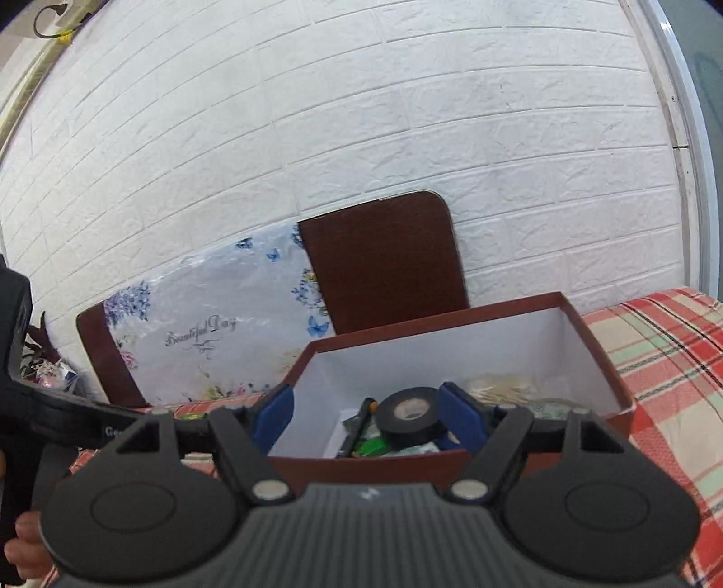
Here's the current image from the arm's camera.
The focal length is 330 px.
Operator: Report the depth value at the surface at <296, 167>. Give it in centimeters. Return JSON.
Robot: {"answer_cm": 45.2}
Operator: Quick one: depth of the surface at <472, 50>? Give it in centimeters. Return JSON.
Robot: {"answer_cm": 36.7}
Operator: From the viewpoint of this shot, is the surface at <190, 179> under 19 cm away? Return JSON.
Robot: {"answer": false}
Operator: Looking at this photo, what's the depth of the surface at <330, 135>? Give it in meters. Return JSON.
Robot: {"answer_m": 0.432}
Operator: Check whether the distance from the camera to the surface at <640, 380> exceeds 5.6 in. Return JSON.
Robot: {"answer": true}
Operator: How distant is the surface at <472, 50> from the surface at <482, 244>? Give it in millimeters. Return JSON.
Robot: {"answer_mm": 302}
